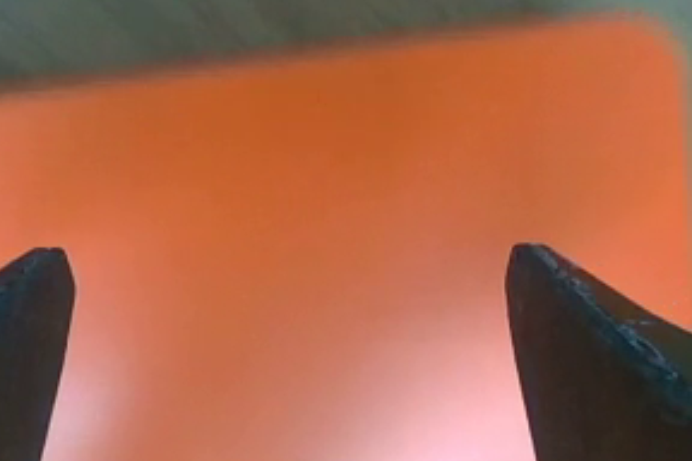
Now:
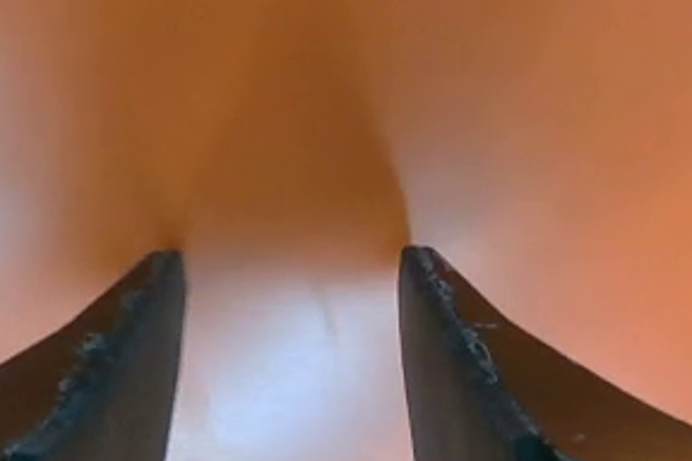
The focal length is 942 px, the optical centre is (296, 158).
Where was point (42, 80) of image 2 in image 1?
out of view
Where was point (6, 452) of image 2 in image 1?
on the gripper
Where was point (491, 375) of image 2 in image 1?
on the gripper
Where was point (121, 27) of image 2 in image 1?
out of view
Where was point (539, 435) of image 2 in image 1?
on the gripper
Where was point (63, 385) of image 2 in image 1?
on the gripper
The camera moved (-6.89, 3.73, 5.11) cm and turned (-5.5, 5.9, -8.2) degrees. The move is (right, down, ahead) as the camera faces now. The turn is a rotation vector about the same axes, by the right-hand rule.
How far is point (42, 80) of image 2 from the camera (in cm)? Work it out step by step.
Same point in image 1: out of view, so can't triangulate
Depth ≈ 13.6 cm
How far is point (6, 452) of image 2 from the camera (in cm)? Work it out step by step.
Same point in image 1: it moves with the camera, so can't triangulate
Depth ≈ 7.0 cm
